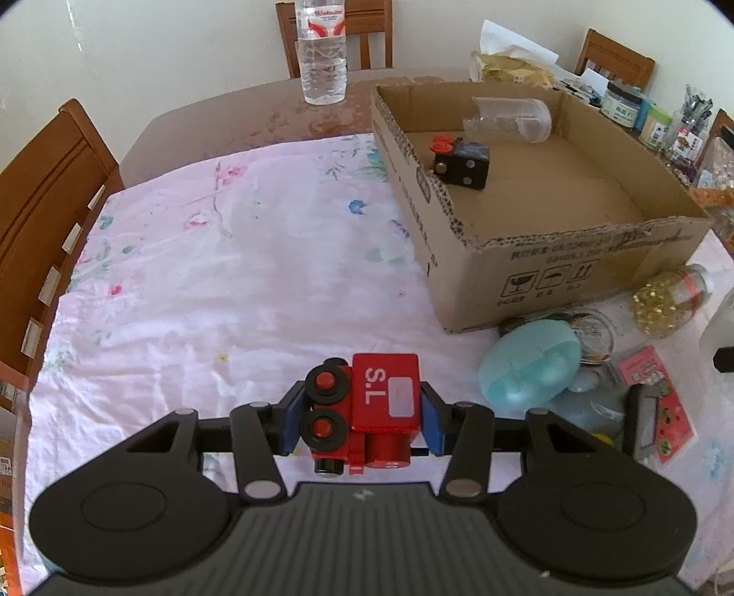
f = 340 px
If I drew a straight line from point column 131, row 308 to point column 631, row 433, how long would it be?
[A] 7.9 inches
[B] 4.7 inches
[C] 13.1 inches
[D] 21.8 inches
C
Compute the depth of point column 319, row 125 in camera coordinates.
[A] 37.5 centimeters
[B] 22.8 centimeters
A
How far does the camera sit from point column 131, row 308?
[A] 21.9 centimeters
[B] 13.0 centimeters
A
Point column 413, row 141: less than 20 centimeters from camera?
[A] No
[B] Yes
A
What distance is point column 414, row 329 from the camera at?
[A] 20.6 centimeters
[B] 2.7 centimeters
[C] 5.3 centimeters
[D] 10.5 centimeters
A
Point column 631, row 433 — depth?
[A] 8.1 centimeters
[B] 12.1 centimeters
B
